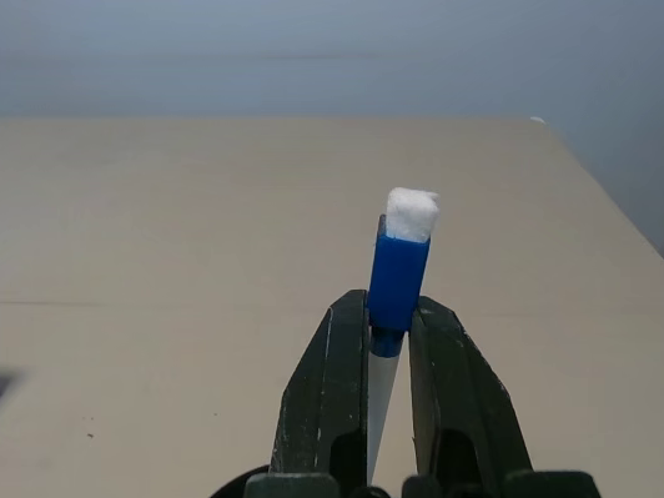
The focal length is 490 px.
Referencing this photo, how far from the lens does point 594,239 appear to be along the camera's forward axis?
56.5cm

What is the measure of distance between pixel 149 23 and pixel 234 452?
1315mm

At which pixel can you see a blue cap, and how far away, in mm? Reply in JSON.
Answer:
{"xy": [397, 268], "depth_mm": 114}

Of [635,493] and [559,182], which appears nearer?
[635,493]

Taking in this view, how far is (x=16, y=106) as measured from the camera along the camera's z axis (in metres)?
1.497

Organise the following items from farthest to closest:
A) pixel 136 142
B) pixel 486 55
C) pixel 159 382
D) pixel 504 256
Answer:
pixel 486 55, pixel 136 142, pixel 504 256, pixel 159 382

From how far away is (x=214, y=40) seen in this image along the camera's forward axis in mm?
1338

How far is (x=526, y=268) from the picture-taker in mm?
514

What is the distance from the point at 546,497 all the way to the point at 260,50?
4.651 feet

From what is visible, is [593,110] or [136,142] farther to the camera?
[593,110]

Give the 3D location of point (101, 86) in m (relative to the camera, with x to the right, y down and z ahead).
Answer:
(-0.666, -0.470, 1.436)

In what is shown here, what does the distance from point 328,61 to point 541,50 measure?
1.815 feet

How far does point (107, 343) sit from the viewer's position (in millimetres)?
430

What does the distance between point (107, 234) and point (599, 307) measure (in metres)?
0.550

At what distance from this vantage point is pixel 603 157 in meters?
1.418

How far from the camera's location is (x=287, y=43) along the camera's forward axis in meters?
1.325

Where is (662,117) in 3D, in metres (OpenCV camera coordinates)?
(0.906, -0.359, 1.344)

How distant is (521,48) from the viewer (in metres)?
1.281
